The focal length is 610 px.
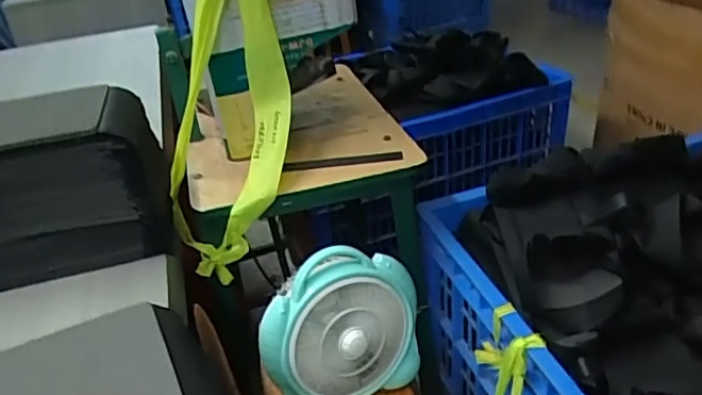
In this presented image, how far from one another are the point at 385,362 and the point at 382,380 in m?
0.030

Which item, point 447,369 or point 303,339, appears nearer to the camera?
point 303,339

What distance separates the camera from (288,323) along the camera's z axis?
31.36 inches

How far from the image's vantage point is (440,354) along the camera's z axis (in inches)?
45.27

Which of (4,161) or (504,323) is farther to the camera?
(504,323)

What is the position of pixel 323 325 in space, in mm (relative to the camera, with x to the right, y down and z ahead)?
(-38, 176, 835)

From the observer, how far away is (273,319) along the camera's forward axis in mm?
791

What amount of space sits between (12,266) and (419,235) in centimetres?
63.9

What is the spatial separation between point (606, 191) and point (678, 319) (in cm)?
20.9

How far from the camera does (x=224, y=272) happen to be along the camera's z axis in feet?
2.852

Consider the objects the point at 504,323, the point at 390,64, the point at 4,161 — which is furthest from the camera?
the point at 390,64

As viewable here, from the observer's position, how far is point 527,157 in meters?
1.799

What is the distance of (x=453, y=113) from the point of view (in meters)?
1.597

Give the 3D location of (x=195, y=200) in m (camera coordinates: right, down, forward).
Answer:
(-0.216, 0.004, 0.836)

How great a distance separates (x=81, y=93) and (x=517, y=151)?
4.321 feet

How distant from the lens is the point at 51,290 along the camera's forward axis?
70.2cm

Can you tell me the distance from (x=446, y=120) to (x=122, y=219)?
1.058 meters

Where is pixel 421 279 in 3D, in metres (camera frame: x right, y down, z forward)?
(0.130, 0.151, 1.125)

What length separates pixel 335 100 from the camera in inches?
42.17

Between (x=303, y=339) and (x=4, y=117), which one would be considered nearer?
(x=4, y=117)

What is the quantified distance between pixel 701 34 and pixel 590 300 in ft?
3.154

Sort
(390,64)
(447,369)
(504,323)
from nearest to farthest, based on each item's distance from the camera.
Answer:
(504,323), (447,369), (390,64)

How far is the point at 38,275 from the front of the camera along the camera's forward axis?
699 millimetres
